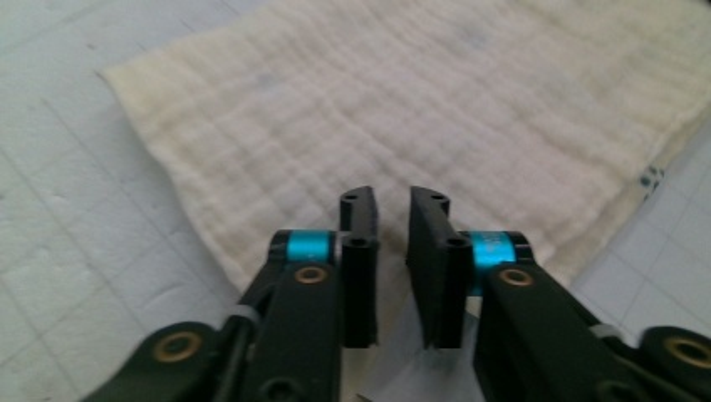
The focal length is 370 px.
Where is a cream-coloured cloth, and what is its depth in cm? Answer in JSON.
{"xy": [512, 104], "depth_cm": 14.6}
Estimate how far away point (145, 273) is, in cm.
10.8
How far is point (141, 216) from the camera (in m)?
0.115
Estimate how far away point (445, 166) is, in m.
0.131
